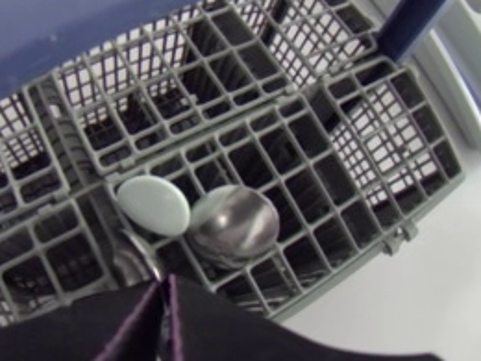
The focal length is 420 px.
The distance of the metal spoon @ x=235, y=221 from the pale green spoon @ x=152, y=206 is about 1 inch.
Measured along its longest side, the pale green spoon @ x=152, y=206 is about 1 inch.
